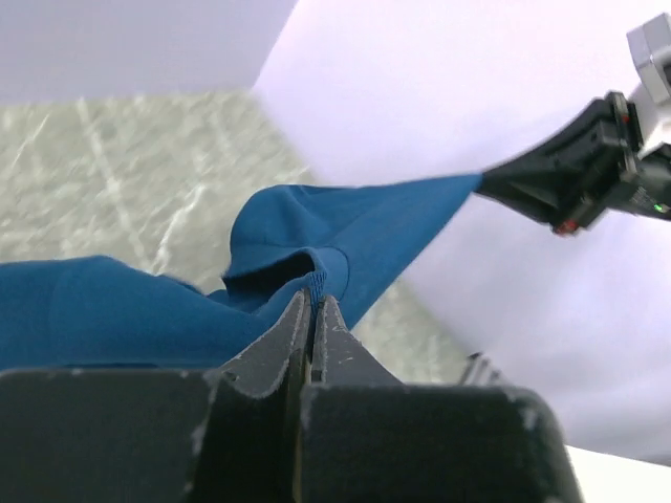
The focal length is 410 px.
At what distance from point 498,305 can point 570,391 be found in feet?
0.63

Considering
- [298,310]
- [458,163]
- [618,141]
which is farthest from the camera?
[458,163]

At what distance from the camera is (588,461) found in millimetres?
426

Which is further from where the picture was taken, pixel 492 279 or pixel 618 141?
pixel 492 279

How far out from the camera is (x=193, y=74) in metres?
0.71

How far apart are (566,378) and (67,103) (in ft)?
2.95

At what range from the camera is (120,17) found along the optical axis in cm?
53.2

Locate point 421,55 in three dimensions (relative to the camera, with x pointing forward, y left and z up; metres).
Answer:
(0.649, -0.140, 0.317)

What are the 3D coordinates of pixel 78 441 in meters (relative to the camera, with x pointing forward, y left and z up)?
(0.031, 0.019, -0.014)

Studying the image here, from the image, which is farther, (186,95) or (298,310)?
(186,95)

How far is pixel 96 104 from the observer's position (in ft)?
1.98

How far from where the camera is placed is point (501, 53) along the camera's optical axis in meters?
0.59

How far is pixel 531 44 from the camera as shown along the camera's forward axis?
1.851 feet

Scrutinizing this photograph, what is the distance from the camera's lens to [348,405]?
3.2cm

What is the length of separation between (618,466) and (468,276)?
0.37 m

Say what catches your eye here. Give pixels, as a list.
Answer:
- t-shirt [316,236]

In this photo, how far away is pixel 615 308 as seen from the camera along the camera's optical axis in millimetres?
622

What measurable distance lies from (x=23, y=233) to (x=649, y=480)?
686 mm
